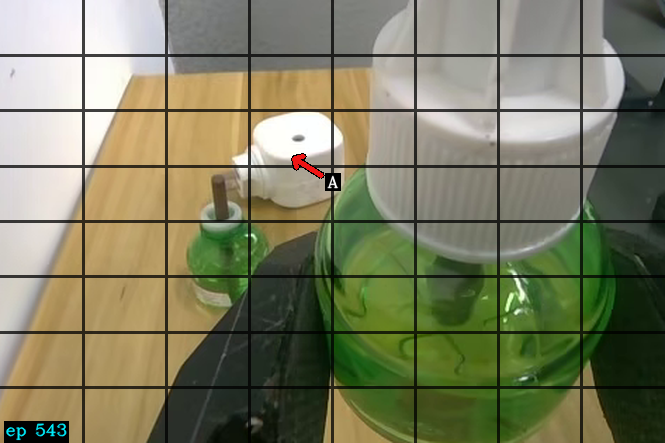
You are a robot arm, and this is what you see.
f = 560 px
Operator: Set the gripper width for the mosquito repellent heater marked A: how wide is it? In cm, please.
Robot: 6.6 cm
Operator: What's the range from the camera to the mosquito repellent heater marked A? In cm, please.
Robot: 32.8 cm
